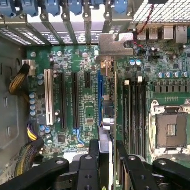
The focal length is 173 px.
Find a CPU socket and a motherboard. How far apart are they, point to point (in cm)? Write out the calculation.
CPU socket: at (170, 130), depth ≈ 28.4 cm
Motherboard: at (84, 117), depth ≈ 28.1 cm
Gap in the image plane ≈ 14.3 cm
Depth gap = 28.4 - 28.1 = 0.3 cm
Straight-line distance = √(gap in the image plane² + depth gap²) = √(14.3² + 0.3²) = 14.3 cm
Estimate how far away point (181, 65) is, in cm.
27.8
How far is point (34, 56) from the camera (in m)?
0.27
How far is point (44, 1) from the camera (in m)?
0.15
